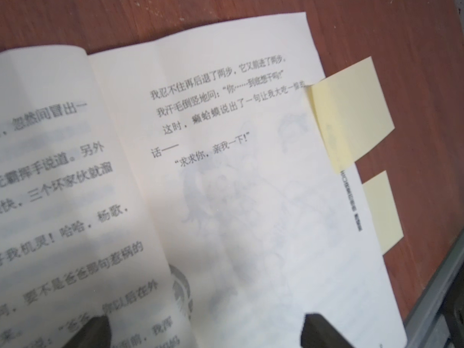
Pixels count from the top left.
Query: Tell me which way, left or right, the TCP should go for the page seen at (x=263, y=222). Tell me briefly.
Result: Should be right.
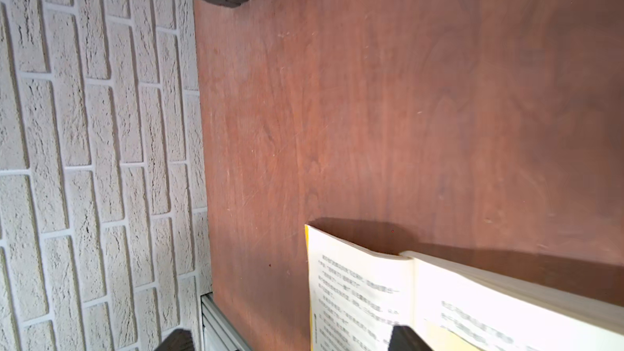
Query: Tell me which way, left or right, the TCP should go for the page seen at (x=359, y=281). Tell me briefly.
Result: Should be right.
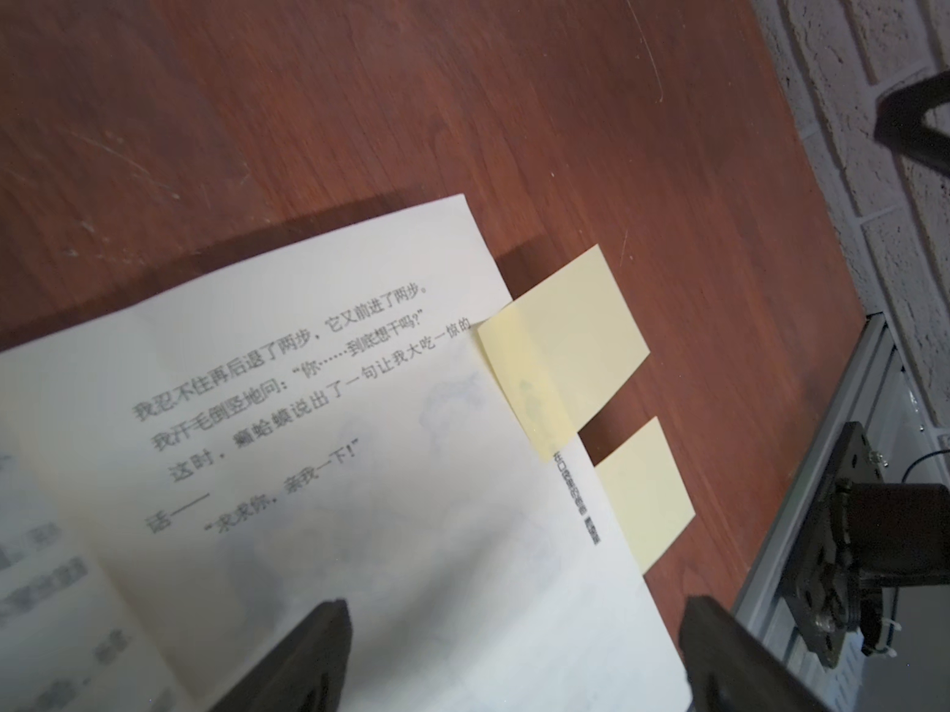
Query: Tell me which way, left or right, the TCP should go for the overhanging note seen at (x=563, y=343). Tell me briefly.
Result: Should be right.
